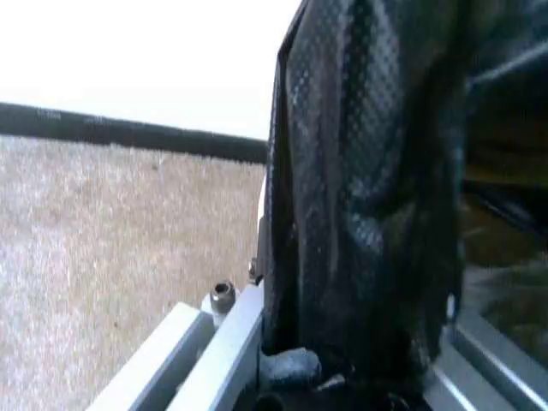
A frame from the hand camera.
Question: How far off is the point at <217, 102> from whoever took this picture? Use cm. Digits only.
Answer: 47.7

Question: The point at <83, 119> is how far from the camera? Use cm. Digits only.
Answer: 46.5

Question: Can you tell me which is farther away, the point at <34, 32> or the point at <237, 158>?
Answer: point at <237, 158>

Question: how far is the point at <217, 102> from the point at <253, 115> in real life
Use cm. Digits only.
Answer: 6.9

